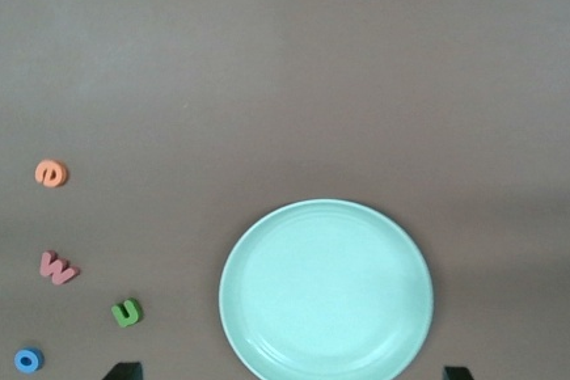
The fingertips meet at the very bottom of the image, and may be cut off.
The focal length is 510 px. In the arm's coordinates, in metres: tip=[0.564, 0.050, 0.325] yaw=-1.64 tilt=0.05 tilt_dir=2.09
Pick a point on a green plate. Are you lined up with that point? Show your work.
Green plate: at (325, 299)
Going straight down, the gripper lands at: (328, 210)
Gap right in the picture: about -0.005 m
Gap up in the picture: about -0.091 m
Picture right, in the arm's axes = (cos(yaw), sin(yaw)) = (cos(-1.64), sin(-1.64)) = (-0.069, -0.998)
Picture up, in the arm's axes = (-sin(yaw), cos(yaw)) = (0.998, -0.069)
Move = gap right * picture right + gap up * picture up = -0.005 * (-0.069, -0.998) + (-0.091) * (0.998, -0.069) = (-0.090, 0.011) m
New position = tip + move = (0.564, 0.050) + (-0.090, 0.011) = (0.474, 0.061) m
Distance to move = sqrt((-0.090)^2 + 0.011^2) = 0.091 m
Lined up (within 0.02 m)? 0.091 >= 0.02, so no
